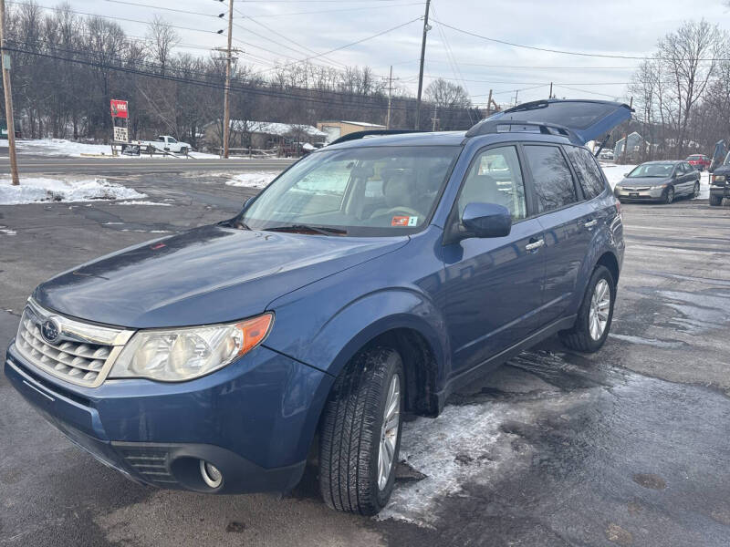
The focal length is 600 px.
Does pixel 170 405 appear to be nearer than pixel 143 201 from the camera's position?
Yes

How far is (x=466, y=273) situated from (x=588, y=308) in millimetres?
2086

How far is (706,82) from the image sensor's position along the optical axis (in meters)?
53.2

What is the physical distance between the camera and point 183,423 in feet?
7.22

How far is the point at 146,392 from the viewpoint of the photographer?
2221 mm

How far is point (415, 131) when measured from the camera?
4391mm

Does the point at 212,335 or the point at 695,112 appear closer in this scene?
the point at 212,335

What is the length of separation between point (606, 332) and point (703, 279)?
13.3 feet

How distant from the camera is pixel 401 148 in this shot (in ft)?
12.8

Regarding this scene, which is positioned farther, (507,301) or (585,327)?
(585,327)

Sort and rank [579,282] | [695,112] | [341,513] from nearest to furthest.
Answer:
[341,513] < [579,282] < [695,112]

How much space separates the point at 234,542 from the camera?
103 inches

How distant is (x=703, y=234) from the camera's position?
1358cm

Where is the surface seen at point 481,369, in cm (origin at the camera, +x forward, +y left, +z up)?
(363, -70, -58)

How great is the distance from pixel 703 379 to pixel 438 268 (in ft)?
9.55

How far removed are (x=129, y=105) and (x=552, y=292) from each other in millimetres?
74229

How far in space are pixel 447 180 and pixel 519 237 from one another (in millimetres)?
699

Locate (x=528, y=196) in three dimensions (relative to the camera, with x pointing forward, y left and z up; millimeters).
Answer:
(4137, -1129, 531)

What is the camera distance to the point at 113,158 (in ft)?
129

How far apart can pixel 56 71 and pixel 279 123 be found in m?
26.5

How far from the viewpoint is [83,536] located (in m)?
2.62

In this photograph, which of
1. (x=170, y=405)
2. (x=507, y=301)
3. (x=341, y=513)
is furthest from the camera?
(x=507, y=301)

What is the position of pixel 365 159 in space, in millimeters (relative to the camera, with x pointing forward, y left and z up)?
(4004, -3, 764)
